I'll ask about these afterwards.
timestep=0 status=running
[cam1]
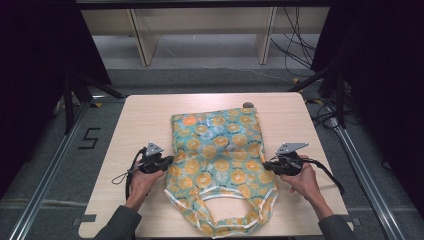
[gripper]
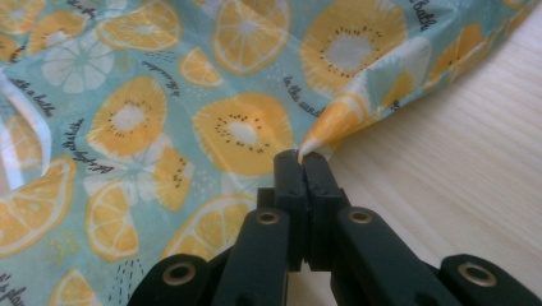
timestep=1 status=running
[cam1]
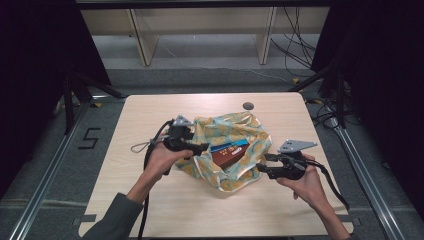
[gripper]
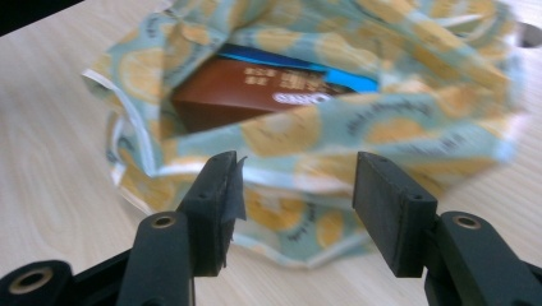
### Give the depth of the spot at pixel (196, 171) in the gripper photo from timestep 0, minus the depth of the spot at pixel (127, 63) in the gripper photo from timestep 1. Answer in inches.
-2.3 inches

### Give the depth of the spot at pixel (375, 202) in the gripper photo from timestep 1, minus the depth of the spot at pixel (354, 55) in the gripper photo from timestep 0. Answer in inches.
-2.9 inches

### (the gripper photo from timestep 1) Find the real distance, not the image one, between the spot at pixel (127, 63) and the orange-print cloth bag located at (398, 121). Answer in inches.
approximately 7.1 inches

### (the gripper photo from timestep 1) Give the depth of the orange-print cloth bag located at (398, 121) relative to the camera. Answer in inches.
approximately 5.9 inches

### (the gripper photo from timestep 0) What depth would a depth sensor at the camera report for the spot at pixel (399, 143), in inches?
approximately 5.6 inches

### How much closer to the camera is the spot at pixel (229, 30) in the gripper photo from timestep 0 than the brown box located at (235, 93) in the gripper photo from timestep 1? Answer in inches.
1.2 inches

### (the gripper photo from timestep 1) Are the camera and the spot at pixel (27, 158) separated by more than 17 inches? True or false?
false

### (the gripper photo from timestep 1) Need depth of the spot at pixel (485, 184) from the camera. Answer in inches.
approximately 7.9 inches

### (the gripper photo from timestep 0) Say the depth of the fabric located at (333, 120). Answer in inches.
approximately 4.0 inches

